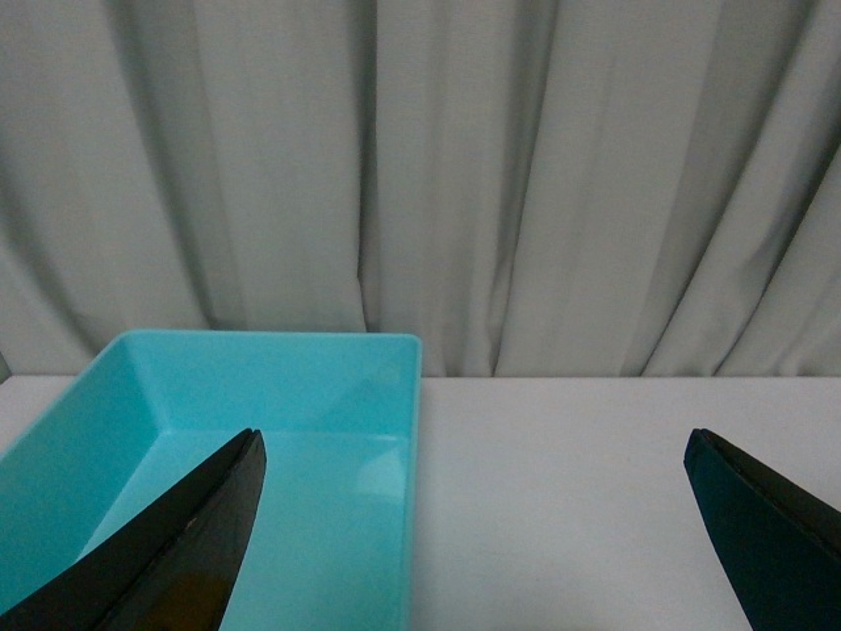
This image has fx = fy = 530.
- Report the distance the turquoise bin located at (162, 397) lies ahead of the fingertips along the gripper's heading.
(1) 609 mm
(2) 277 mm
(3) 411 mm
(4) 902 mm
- (2) 277 mm
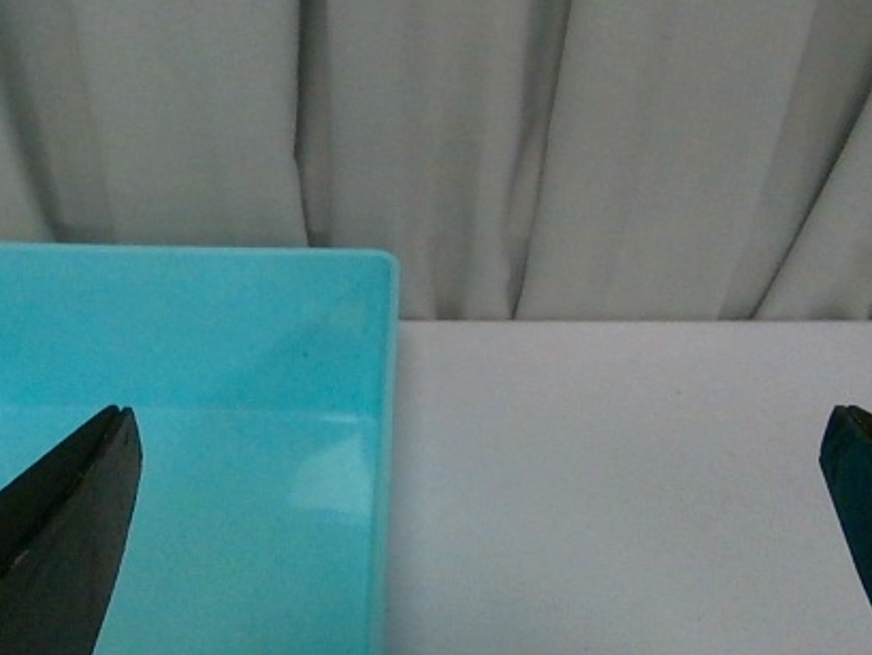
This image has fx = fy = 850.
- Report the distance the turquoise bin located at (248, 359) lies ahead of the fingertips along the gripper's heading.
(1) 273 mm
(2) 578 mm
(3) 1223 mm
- (1) 273 mm
